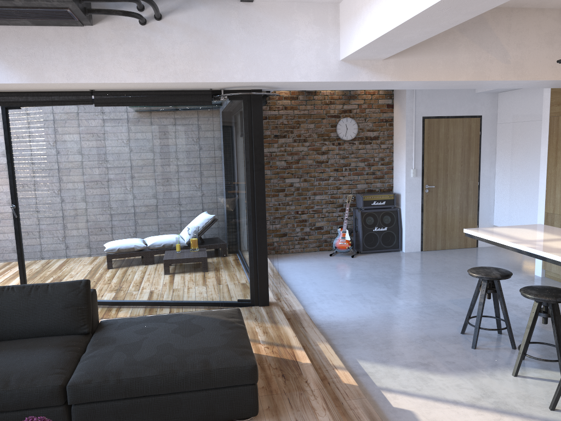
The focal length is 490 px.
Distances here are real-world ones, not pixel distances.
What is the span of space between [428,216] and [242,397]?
18.9 feet

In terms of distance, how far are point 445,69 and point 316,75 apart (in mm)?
1151

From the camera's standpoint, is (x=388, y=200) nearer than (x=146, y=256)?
No

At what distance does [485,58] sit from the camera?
4.24 m

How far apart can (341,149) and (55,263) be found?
15.2 ft

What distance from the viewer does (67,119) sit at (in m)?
4.71

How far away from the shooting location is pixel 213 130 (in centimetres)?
456

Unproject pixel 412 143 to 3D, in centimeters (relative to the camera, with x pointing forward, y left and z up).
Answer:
(754, -204, 115)

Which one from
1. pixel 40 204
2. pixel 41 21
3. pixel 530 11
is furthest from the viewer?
pixel 40 204

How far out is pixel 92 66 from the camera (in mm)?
3687

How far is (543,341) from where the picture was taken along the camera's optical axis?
4.20 meters

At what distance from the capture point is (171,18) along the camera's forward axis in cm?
374

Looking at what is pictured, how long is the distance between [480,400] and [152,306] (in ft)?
10.3

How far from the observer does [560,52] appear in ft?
14.3

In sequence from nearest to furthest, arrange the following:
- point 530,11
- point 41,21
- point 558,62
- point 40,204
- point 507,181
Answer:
point 41,21, point 558,62, point 530,11, point 40,204, point 507,181

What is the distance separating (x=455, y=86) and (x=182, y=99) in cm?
257

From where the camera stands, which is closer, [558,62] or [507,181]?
[558,62]

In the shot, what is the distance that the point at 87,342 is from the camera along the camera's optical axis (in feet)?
10.2

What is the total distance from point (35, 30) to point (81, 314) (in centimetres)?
211

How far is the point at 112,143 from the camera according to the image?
469cm

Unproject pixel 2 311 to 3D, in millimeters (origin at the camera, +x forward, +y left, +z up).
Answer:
(3078, 1762, -593)

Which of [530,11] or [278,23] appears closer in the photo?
[278,23]

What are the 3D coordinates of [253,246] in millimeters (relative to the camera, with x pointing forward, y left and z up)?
(4641, 259, -271)
